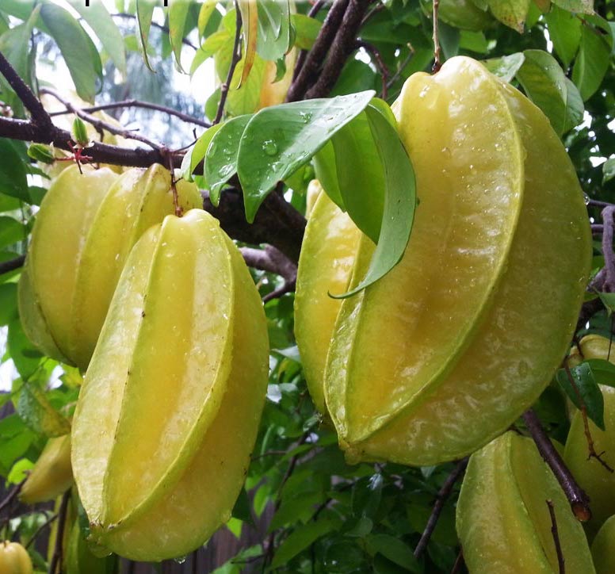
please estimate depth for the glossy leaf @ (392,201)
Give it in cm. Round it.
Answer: Approx. 24 centimeters
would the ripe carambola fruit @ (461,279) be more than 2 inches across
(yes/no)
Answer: Yes
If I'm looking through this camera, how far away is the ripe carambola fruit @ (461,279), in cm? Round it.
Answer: Approx. 25 centimeters
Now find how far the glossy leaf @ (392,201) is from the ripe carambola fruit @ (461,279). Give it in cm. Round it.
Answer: Approx. 3 centimeters
